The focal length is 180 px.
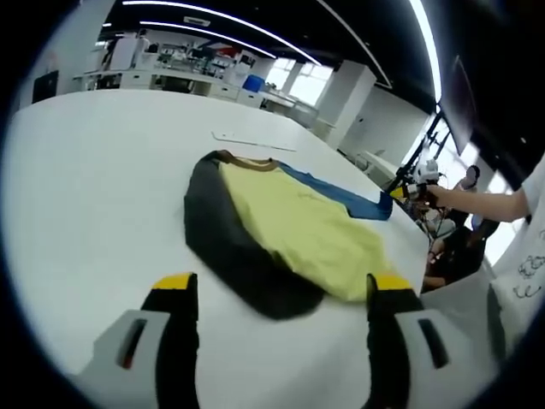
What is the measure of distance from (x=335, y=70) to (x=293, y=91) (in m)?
1.763

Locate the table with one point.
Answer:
[91, 186]

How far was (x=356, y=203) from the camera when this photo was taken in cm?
47.6

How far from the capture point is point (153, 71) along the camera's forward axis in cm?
133.8

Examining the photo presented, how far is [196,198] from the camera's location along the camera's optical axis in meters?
0.214

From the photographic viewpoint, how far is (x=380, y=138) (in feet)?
13.517

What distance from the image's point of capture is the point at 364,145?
4.482m

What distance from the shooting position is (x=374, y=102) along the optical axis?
4038 millimetres

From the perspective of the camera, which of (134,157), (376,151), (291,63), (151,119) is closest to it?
(134,157)

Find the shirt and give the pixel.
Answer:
(289, 223)

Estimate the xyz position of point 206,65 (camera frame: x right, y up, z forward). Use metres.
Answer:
(-2.104, 4.265, 4.072)

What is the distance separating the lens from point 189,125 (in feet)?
1.443

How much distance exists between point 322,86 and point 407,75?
9.191 ft

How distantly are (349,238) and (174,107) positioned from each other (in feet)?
2.251

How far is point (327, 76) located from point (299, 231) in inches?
244.47

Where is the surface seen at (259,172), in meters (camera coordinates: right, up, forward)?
(-0.027, 0.066, 0.369)

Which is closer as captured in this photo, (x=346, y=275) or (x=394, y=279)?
(x=394, y=279)

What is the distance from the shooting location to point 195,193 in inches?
8.72

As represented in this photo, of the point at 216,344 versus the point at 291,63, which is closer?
the point at 216,344
